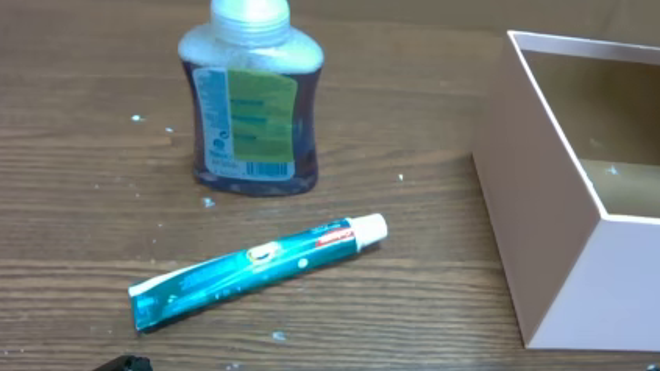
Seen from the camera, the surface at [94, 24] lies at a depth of 53 cm.
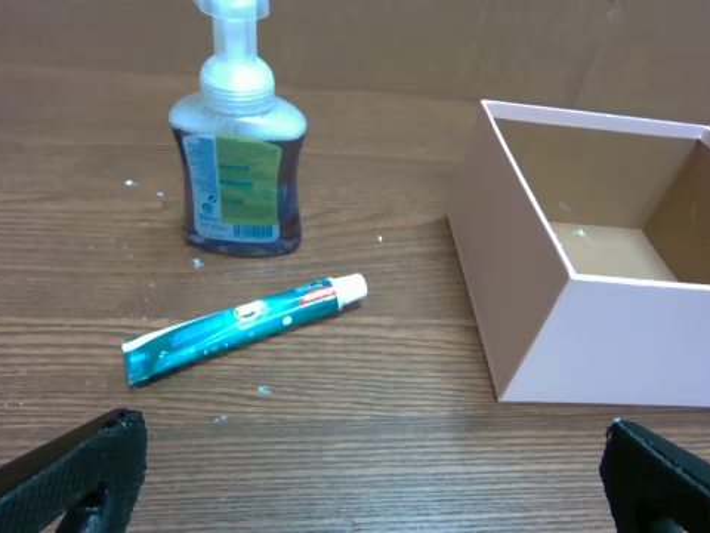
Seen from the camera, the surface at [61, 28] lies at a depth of 52 cm.
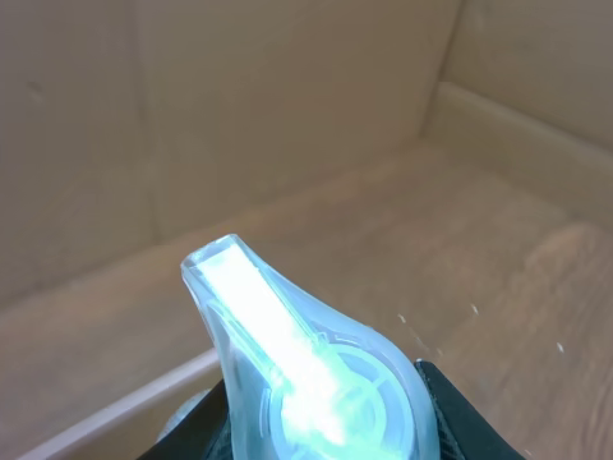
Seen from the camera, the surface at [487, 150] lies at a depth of 88 cm.
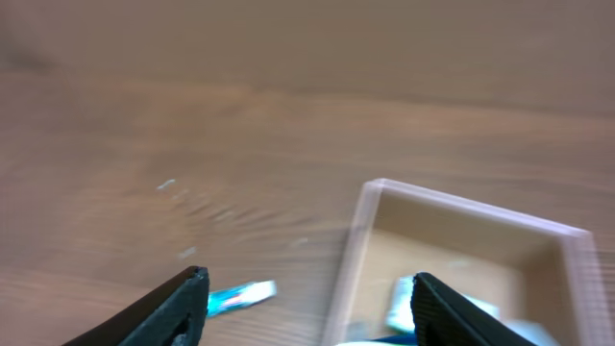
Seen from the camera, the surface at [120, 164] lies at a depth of 47 cm.
